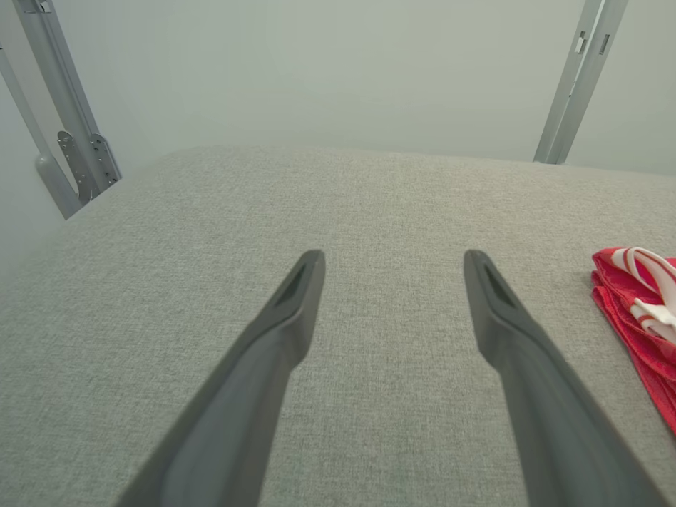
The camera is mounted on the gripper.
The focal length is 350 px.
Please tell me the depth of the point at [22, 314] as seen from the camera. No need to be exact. The point at [22, 314] sits 248 millimeters from the camera.
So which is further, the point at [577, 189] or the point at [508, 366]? Given the point at [577, 189] and the point at [508, 366], the farther one from the lens is the point at [577, 189].
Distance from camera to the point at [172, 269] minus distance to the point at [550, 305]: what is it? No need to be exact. Taking the point at [550, 305] as the reference, the point at [172, 269] is farther away by 46 millimeters.
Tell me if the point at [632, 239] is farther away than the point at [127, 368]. Yep
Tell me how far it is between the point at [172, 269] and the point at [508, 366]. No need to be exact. A string stretched from the point at [172, 269] to the point at [508, 366] would measure 252 millimeters.
